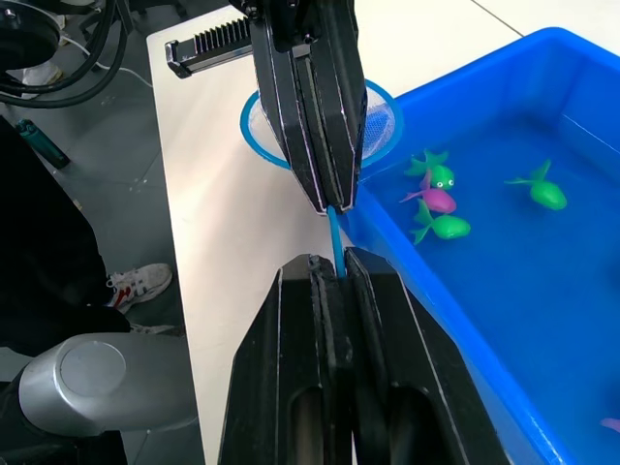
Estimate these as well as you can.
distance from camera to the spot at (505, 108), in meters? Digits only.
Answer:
0.292
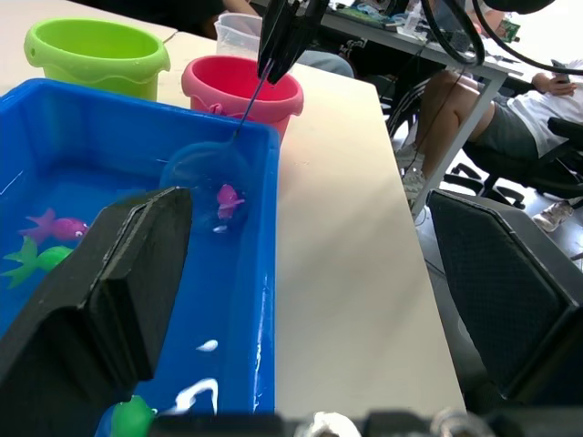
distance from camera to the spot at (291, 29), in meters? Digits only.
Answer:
0.256
